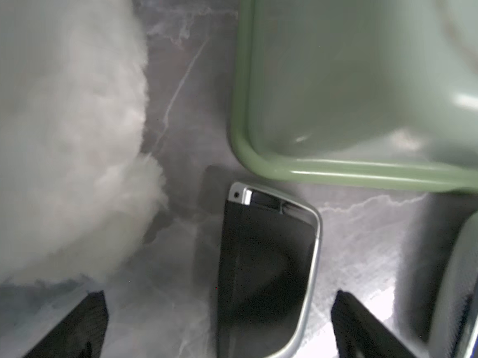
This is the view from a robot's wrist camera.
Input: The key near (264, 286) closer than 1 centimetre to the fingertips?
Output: nope
